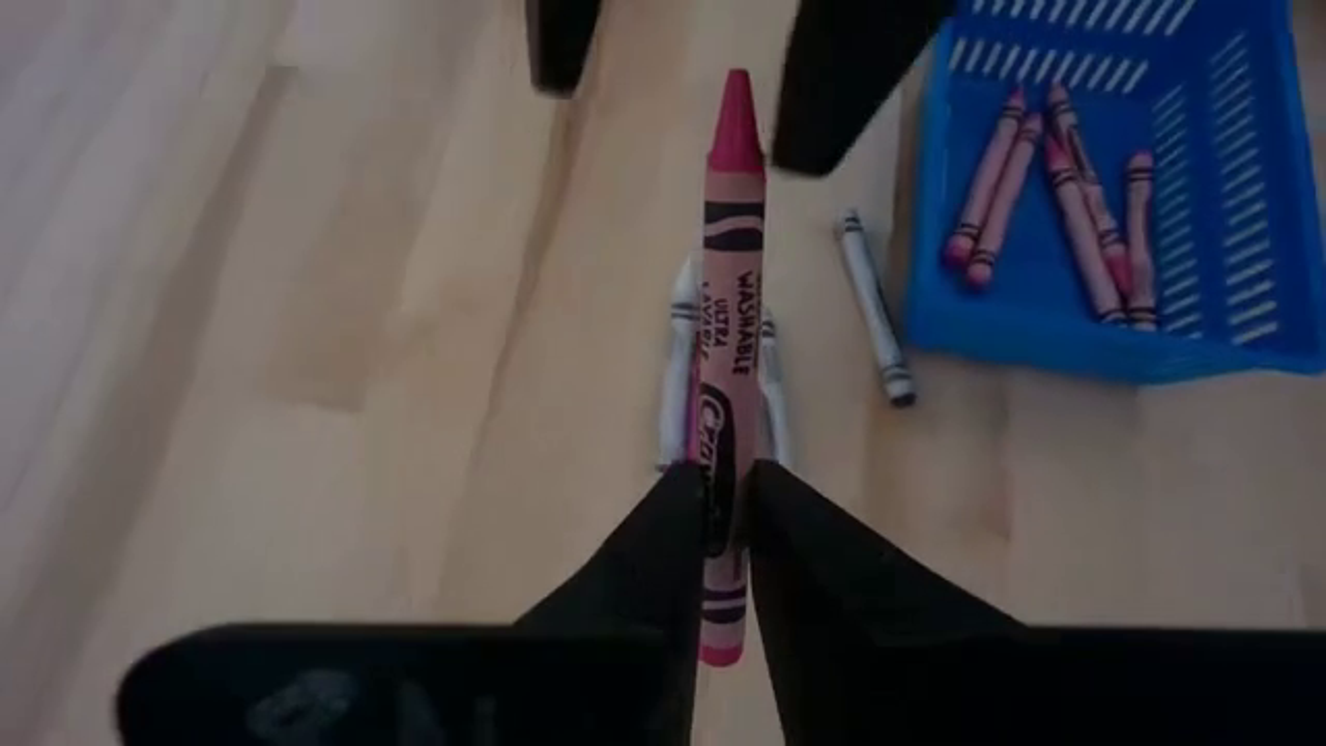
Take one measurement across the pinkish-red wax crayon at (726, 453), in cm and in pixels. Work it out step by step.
Actual size ≈ 8.7 cm
Edges: (721, 664), (737, 72)
Size in pixels = sqrt((737 - 721)^2 + (664 - 72)^2) = 592 px
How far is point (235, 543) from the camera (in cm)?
22.6
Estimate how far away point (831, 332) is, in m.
0.247
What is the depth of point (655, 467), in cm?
23.2
